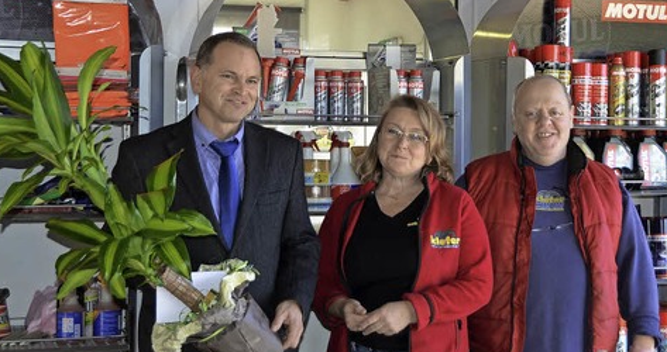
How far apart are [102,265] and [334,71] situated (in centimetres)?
210

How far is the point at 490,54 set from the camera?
4.33 metres

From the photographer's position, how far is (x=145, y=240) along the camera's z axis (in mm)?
2382

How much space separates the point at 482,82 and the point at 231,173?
5.84 ft

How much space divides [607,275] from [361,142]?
173cm

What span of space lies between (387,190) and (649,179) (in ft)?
5.96

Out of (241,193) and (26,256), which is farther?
(26,256)

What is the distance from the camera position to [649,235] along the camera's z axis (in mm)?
4518

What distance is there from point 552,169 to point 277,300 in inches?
36.1

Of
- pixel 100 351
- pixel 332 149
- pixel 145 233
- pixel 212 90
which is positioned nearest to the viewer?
pixel 145 233

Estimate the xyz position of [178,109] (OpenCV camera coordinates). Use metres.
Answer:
(-0.57, -0.25, 3.89)

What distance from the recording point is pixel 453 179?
311 cm

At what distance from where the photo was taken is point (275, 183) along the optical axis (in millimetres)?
2910

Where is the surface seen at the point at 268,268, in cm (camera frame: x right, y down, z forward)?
(-18, 25, 287)

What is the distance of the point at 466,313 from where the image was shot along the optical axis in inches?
115

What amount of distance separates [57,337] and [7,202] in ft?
4.93

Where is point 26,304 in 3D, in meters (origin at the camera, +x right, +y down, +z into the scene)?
(-1.22, 0.51, 4.15)

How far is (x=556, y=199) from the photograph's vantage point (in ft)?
10.1

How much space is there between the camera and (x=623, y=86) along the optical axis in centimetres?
446

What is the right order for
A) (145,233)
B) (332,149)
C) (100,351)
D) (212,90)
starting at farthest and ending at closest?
(332,149) → (100,351) → (212,90) → (145,233)

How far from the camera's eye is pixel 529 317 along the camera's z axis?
3.01m

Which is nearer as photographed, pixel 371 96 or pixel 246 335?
pixel 246 335

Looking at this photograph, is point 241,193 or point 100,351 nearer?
point 241,193
